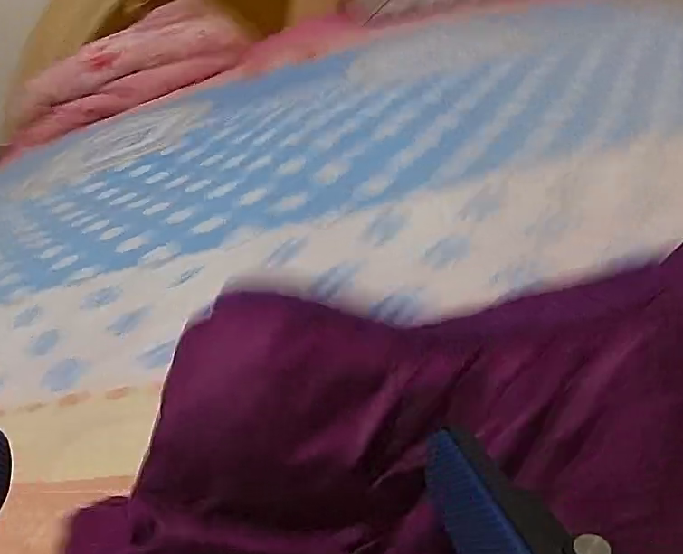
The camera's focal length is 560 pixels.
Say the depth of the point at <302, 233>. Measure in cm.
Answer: 42.4 centimetres
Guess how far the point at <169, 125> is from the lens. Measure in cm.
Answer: 88.5 centimetres
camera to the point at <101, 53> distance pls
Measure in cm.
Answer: 116.9 centimetres
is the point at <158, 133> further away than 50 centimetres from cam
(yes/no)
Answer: yes
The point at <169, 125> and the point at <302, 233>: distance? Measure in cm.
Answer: 57.3 centimetres
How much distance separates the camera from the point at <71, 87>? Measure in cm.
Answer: 115.3 centimetres
